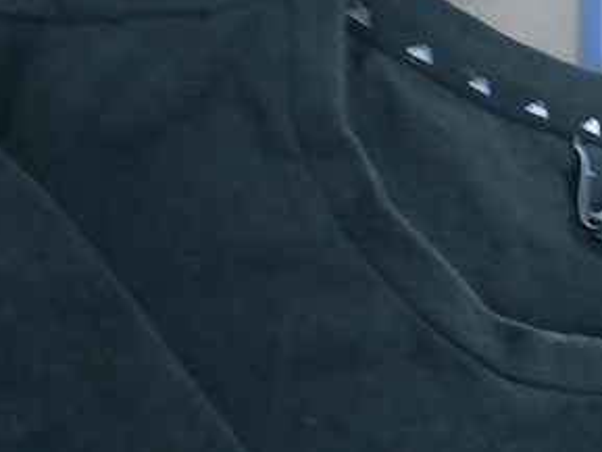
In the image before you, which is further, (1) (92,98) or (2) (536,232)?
(2) (536,232)

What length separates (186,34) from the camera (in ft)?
0.786

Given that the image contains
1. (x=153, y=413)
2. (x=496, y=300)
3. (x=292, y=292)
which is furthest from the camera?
(x=496, y=300)

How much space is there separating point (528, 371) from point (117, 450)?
10.8 centimetres

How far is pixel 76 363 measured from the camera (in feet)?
0.677

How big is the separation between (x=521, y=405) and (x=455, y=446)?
2.2 centimetres

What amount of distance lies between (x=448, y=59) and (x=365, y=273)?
0.070 m

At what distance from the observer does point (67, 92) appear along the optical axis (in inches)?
8.88

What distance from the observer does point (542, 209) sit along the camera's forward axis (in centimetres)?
26.9

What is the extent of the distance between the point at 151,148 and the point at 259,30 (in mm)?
41

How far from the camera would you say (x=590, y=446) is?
253 millimetres

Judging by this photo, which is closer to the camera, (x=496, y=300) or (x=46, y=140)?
(x=46, y=140)

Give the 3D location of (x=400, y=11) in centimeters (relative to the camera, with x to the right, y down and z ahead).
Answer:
(2.7, -5.8, 26.8)

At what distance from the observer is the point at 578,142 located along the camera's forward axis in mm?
280

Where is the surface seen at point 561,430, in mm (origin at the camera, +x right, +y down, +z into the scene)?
(68, 53, 250)

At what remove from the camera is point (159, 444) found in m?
0.207

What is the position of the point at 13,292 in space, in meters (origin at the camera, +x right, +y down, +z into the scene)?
(-0.061, 0.014, 0.205)

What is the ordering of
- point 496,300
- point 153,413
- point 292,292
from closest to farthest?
point 153,413, point 292,292, point 496,300

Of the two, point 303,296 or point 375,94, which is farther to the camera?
point 375,94

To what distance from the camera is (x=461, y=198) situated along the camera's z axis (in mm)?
260

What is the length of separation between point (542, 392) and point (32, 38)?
6.04 inches

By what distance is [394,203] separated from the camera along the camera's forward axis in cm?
25.2

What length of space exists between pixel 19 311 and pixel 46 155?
37mm
